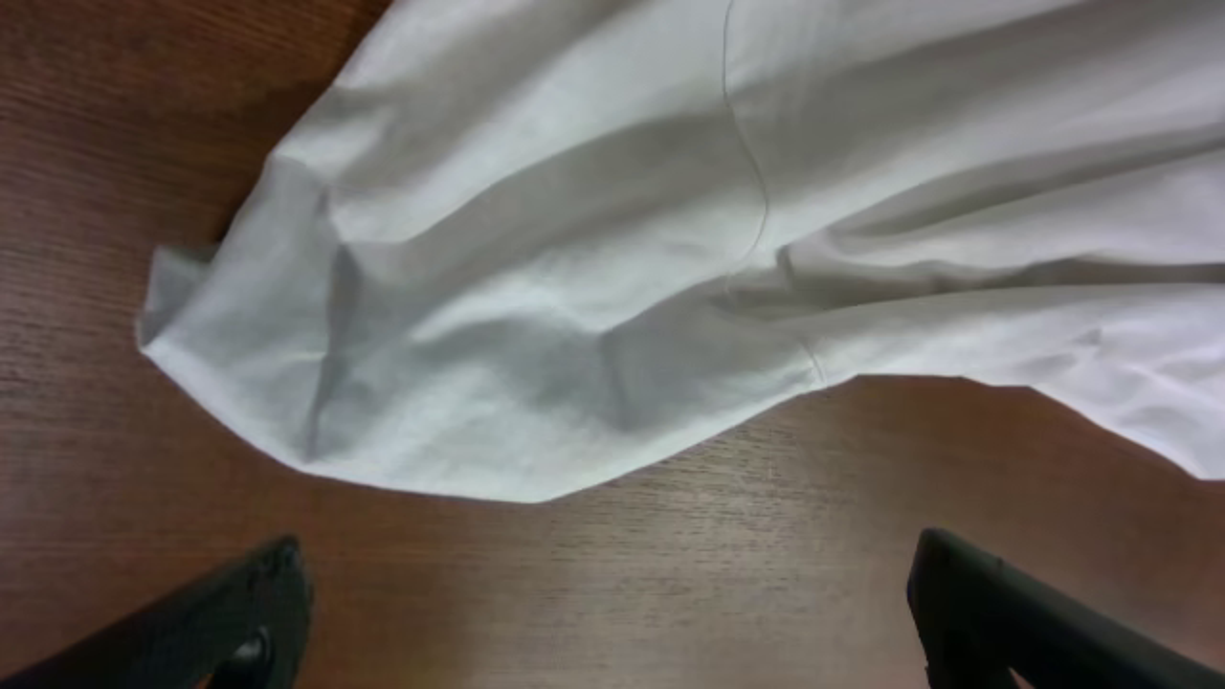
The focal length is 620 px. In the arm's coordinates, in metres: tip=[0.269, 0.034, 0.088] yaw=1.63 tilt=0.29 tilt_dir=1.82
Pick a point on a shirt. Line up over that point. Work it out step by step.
Shirt: at (670, 249)
Going straight down, the gripper lands at: (517, 336)
Error right in the image ≈ 0.044 m
Error up in the image ≈ 0.023 m
Image right, in the arm's axes = (cos(yaw), sin(yaw)) = (cos(1.63), sin(1.63)) = (-0.059, 0.998)
Image up, in the arm's axes = (-sin(yaw), cos(yaw)) = (-0.998, -0.059)
Move = error right · image right + error up · image up = 0.044 · (-0.059, 0.998) + 0.023 · (-0.998, -0.059) = (-0.026, 0.043) m
New position = tip + move = (0.269, 0.034) + (-0.026, 0.043) = (0.243, 0.077) m
Distance to move = √((-0.026)² + 0.043²) = 0.050 m
Lined up before moving (within 0.02 m)? 0.050 ≥ 0.02, so no
